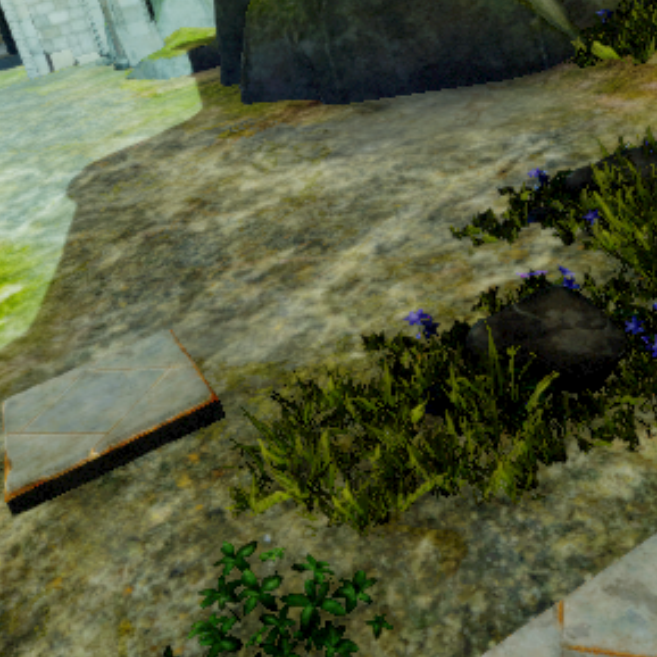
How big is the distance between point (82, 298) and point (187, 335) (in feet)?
4.80

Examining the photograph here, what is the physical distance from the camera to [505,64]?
8227 mm

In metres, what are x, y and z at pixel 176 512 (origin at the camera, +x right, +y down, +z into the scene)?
(-0.64, 0.73, 3.22)

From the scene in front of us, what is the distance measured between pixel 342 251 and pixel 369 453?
2.62 meters

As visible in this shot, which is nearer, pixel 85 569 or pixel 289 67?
pixel 85 569

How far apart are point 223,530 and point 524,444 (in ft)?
3.99

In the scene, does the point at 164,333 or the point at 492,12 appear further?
the point at 492,12

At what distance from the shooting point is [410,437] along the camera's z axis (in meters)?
3.22

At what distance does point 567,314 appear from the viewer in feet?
11.1

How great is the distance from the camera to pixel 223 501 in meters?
3.21

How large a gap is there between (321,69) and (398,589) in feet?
25.1

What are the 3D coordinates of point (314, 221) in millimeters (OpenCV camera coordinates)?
(-118, -921, 5997)

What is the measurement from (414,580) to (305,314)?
2.18 meters

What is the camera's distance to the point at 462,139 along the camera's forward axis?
6.85m

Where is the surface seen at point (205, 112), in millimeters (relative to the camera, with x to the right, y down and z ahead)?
(-1819, -3212, 10298)

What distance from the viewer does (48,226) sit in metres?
7.48

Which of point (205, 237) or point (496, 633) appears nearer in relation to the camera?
point (496, 633)

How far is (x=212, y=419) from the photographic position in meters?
3.69

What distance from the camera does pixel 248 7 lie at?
9.90 metres

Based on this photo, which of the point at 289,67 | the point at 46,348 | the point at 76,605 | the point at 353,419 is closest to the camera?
the point at 76,605

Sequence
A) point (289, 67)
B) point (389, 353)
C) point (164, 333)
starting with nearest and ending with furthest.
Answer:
point (389, 353)
point (164, 333)
point (289, 67)

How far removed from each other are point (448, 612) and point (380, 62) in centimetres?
745

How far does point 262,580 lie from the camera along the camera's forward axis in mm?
2789
